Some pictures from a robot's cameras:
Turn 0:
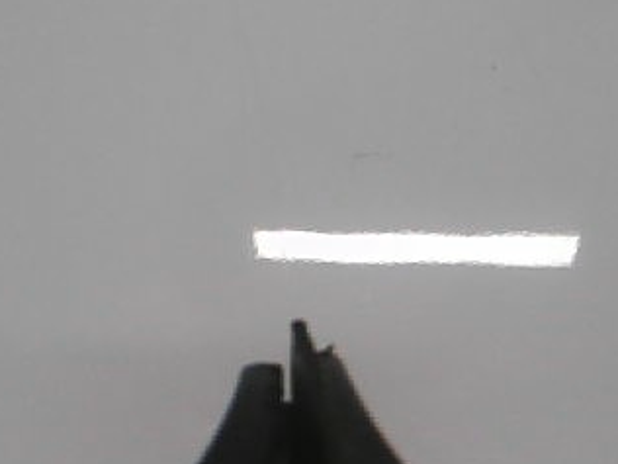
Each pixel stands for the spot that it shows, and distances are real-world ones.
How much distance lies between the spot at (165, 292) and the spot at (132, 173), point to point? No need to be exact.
approx. 43 millimeters

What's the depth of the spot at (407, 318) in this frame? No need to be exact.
approx. 326 millimeters

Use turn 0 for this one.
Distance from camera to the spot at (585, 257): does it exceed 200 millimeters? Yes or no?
yes

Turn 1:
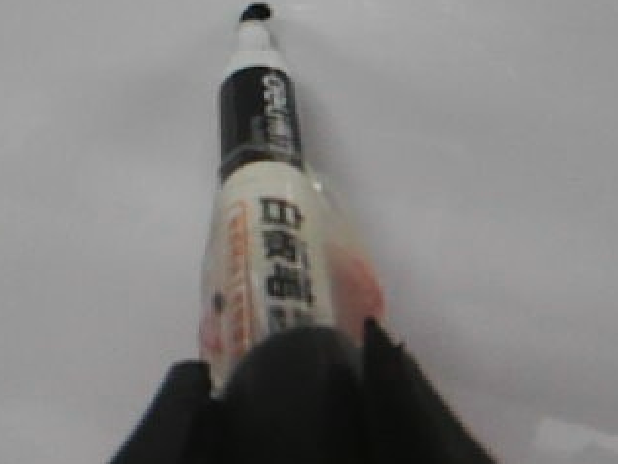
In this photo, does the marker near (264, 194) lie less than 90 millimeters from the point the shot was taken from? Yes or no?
no

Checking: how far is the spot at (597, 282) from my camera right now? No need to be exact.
approx. 198 millimeters

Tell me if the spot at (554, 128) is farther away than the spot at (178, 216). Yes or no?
no

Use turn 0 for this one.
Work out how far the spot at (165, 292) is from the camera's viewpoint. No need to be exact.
approx. 329 millimeters

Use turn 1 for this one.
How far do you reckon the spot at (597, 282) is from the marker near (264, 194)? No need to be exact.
approx. 76 millimeters

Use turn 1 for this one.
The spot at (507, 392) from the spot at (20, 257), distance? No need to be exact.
approx. 131 millimeters

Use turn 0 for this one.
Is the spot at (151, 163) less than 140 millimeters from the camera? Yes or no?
no

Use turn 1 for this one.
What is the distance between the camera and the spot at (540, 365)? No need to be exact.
approx. 211 millimeters

